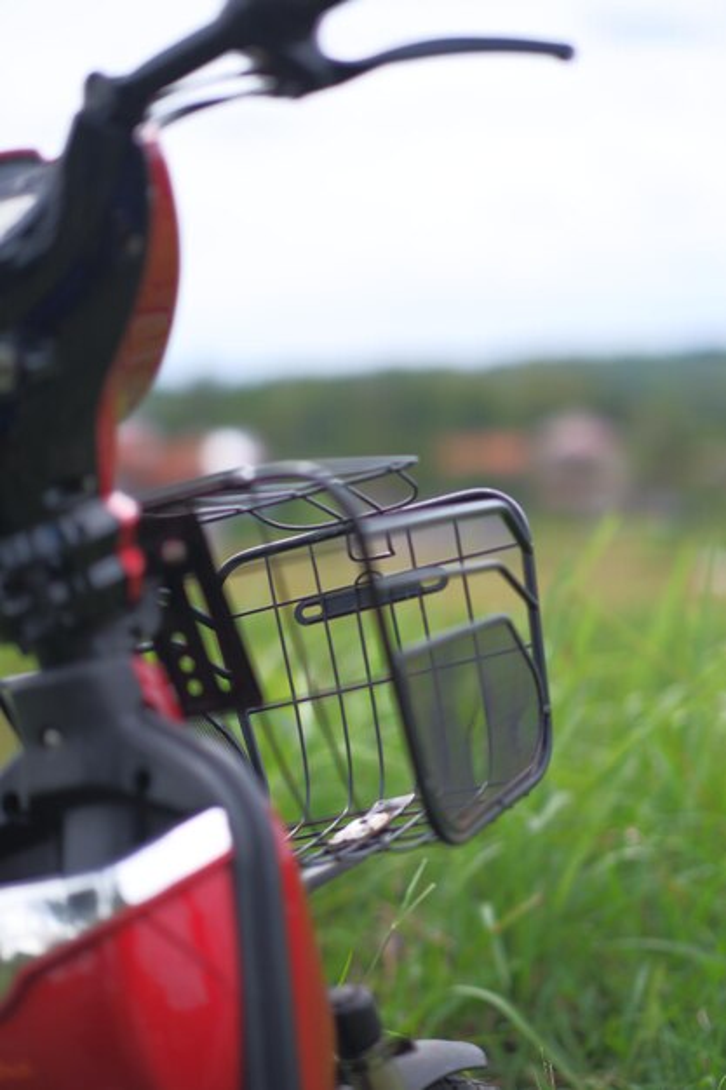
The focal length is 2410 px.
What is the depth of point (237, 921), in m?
1.31
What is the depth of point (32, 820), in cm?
137.2
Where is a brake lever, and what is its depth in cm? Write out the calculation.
Position in the image: (331, 72)
Edge pixels: (255, 72), (571, 47)
Size in pixels = sqrt((571 - 255)^2 + (72 - 47)^2) = 317 px
True size ≈ 17.0 cm
Depth = focal length * true size / size in pixels = 2410 * 17.0 / 317 = 129.2 cm
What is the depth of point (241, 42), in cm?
128.2
